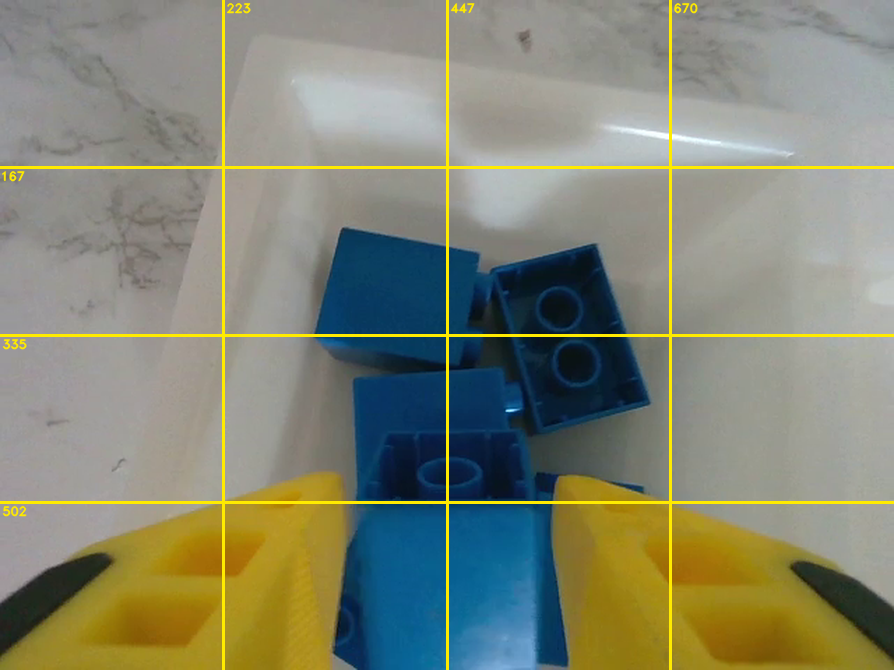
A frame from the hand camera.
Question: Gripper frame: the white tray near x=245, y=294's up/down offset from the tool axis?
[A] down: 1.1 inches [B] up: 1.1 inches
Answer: [B]

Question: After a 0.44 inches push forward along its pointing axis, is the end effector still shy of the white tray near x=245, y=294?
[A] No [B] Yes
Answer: [B]

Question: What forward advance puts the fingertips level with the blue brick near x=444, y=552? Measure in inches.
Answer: 0.3 inches

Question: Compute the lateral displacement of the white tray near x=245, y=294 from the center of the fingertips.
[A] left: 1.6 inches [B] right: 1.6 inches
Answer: [A]

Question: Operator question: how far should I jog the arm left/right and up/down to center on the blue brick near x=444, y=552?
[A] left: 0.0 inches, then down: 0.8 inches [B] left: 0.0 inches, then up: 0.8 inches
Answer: [A]

